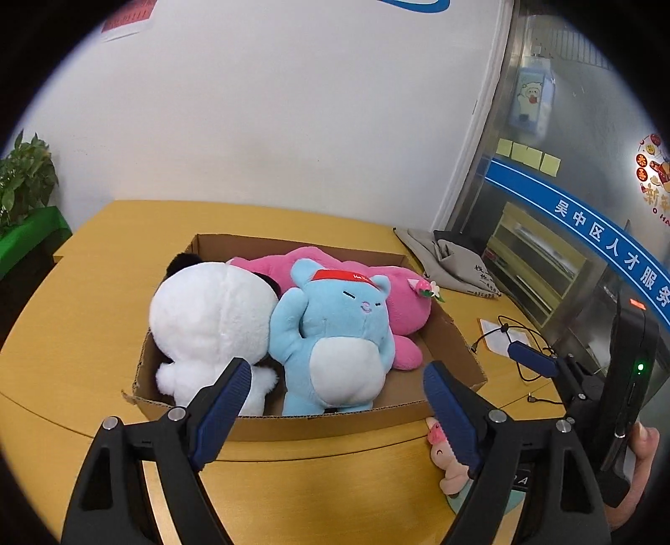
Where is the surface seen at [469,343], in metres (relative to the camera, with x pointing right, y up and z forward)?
(0.307, -0.120, 0.526)

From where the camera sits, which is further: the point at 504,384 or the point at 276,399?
the point at 504,384

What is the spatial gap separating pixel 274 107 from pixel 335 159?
279mm

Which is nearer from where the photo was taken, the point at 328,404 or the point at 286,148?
the point at 328,404

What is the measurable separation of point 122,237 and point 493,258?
1254 millimetres

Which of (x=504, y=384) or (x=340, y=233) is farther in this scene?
(x=340, y=233)

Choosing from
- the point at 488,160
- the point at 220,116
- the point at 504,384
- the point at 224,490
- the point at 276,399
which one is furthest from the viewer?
the point at 488,160

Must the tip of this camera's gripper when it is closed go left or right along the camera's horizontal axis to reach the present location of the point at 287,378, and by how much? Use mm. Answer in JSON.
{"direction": "left", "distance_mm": 53}

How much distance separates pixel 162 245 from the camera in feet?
1.697

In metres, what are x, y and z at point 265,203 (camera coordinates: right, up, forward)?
(-0.245, 0.308, 0.853)

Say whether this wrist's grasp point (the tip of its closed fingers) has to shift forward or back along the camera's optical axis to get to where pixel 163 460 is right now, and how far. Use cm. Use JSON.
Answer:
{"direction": "back", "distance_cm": 7.7}

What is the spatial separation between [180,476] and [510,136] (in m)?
1.219

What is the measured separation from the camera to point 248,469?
22.8 cm

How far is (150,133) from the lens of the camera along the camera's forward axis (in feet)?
1.889

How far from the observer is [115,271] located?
0.398 meters

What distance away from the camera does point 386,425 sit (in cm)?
30.7

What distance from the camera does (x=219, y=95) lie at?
22.75 inches

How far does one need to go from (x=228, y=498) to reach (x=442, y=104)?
118.0cm

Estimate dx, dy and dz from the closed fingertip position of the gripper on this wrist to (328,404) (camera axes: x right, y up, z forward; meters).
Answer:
(-0.007, -0.085, 0.123)

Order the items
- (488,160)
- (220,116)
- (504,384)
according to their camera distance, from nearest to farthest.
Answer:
(504,384)
(220,116)
(488,160)

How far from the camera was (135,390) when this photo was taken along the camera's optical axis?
0.593 feet

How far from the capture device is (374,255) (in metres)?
0.542

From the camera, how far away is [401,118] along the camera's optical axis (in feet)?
2.446

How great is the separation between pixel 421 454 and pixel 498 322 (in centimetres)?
51.5

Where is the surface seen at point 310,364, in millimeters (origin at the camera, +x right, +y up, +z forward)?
(-25, -75, 255)

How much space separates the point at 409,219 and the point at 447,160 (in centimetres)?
30.4

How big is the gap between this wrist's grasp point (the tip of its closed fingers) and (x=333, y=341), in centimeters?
13.8
